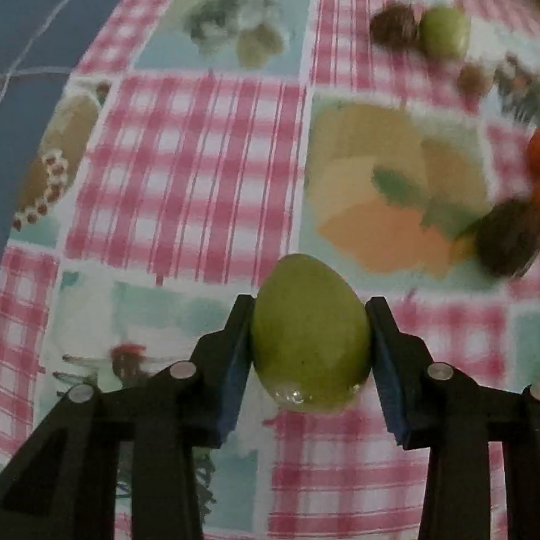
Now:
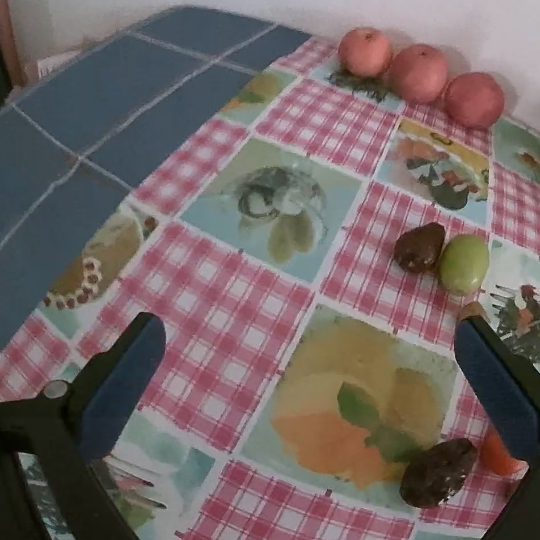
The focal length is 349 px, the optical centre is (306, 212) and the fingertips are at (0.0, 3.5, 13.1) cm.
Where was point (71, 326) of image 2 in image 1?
[51, 232]
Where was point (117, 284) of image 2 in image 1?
[86, 160]
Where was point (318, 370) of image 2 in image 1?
[341, 157]
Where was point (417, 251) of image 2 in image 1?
[396, 23]
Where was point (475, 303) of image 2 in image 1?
[468, 67]
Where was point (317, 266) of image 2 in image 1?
[298, 61]
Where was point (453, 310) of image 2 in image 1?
[450, 78]
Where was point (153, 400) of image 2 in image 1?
[171, 264]
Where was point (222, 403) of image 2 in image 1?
[252, 231]
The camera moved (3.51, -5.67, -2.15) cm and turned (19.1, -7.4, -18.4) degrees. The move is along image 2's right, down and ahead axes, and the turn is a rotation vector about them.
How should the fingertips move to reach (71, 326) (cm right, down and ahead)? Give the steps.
In image 1: (51, 232)
Lens distortion: too large to triangulate
Depth: about 19.4 cm
Right of the camera: about -16.4 cm
Down from the camera: about 7.9 cm
From the fingertips = (right, down, depth) - fingertips = (-16.4, 7.9, 19.4) - (0.0, 3.5, 13.1) = (-16.4, 4.4, 6.3) cm
Between the fingers? no
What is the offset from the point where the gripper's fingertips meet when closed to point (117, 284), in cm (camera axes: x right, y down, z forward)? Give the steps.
In image 1: (86, 160)
Lens distortion: too large to triangulate
Depth: about 22.1 cm
Right of the camera: about -13.6 cm
Down from the camera: about 5.2 cm
From the fingertips = (right, down, depth) - fingertips = (-13.6, 5.2, 22.1) - (0.0, 3.5, 13.1) = (-13.6, 1.7, 9.0) cm
Between the fingers? no
